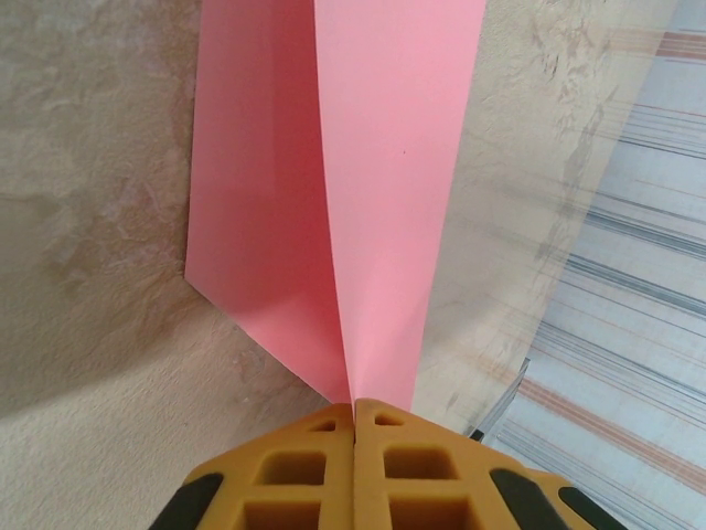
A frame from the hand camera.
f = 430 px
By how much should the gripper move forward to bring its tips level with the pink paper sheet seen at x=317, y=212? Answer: Looks like 0.3 inches.
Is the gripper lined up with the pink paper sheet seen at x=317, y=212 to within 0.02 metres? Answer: no
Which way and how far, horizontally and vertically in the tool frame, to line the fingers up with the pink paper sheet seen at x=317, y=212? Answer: Shift 0.3 inches to the left and 1.8 inches up.
